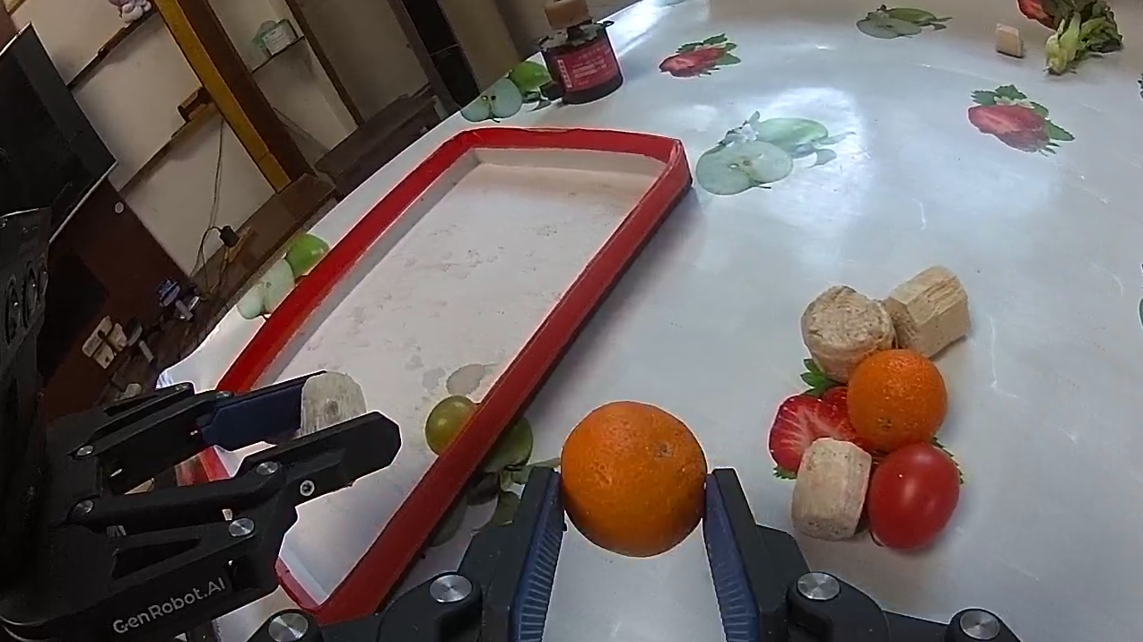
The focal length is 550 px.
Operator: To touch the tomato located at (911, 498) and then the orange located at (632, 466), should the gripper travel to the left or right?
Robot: left
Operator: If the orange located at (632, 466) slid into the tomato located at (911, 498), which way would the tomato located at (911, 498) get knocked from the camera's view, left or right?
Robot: right
